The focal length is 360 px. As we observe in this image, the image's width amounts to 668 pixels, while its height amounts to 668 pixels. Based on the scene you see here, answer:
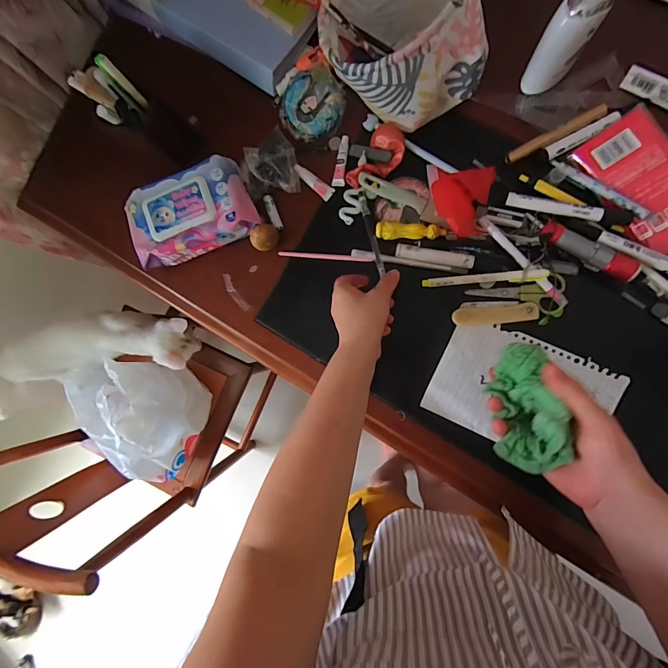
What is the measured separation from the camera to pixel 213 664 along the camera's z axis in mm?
206

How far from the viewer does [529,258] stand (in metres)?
0.447

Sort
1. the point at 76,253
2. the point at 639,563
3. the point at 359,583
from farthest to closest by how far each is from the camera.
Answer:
the point at 76,253, the point at 359,583, the point at 639,563

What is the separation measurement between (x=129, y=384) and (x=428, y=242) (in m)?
0.628

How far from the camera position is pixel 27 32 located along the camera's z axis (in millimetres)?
454

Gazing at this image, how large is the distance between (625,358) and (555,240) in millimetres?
211

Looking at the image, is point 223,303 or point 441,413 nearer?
point 441,413

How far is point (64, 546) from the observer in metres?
0.640

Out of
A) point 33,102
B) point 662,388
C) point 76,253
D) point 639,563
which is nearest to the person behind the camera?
point 639,563

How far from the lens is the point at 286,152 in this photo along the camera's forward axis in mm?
485

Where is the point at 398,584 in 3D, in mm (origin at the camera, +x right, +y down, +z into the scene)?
(56, 219, 320)

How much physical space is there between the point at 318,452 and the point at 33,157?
0.643 meters

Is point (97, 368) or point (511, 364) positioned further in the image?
point (97, 368)

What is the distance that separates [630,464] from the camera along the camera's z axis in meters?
0.286

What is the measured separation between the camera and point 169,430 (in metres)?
0.751

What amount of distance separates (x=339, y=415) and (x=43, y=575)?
603 millimetres

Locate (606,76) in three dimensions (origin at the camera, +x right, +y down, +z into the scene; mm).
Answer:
(333, -314, 445)

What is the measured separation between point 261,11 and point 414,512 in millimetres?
666

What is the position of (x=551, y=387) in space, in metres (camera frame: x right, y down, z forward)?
(0.179, 0.044, 0.300)

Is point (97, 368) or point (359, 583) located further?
point (97, 368)

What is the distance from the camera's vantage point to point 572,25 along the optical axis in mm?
369

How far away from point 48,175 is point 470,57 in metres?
0.628

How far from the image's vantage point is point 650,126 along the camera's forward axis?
0.416 metres
